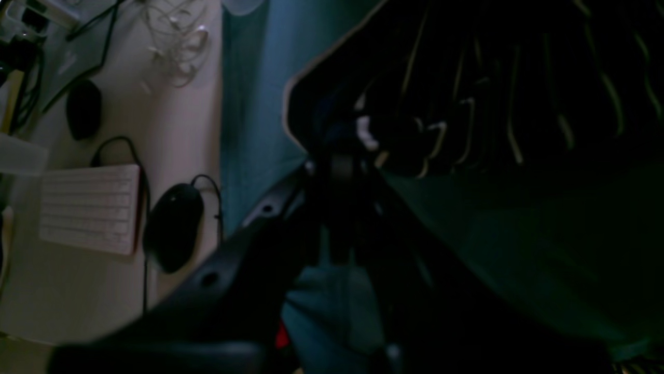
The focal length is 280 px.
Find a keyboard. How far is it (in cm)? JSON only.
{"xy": [91, 207], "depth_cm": 43.1}
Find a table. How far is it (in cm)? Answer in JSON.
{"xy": [254, 104], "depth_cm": 32.3}
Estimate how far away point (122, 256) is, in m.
0.397
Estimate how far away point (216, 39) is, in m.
0.384
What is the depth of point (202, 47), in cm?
39.6
